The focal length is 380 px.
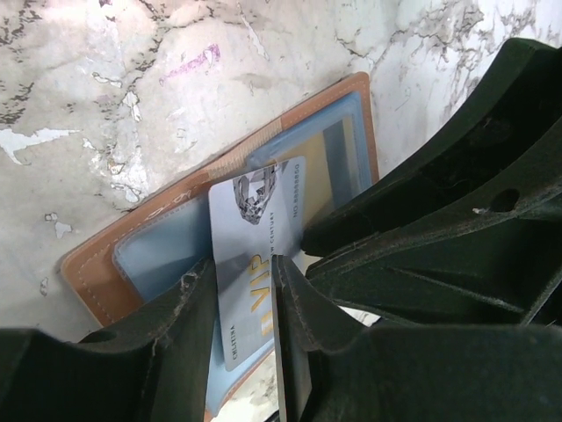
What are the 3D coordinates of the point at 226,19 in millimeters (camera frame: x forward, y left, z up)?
(133, 19, 67)

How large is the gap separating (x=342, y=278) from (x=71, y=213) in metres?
0.10

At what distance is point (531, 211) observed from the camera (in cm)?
11.9

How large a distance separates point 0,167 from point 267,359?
15.5cm

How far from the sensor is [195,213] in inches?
5.62

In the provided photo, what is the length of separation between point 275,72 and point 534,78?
0.10 metres

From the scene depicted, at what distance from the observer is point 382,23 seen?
20.2cm

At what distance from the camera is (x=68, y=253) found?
11.3cm

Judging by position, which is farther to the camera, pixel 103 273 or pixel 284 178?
pixel 284 178

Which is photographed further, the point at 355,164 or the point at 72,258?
the point at 355,164

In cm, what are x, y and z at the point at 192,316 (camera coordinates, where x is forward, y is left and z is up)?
(9.3, 2.2, -2.6)

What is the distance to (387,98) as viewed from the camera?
0.22 metres

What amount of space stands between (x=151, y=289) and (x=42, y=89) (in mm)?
74

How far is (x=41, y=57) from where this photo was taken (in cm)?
9.6

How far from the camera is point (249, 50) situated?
0.472ft

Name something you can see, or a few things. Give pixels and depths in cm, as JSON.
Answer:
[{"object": "silver-grey VIP credit card", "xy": [257, 221], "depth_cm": 16.1}]

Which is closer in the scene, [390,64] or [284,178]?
[284,178]

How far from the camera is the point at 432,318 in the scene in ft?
0.51
